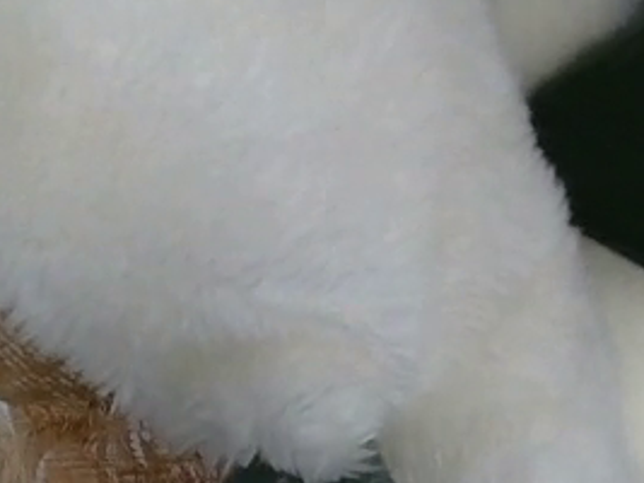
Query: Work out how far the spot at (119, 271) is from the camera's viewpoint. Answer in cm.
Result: 13.1 cm
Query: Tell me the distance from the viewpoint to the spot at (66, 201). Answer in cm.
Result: 13.2 cm
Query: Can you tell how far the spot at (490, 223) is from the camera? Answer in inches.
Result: 5.9 in
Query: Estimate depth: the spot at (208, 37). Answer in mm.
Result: 132 mm
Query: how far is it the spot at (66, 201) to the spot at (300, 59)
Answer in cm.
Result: 3.9 cm
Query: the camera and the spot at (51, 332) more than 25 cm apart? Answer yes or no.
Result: no
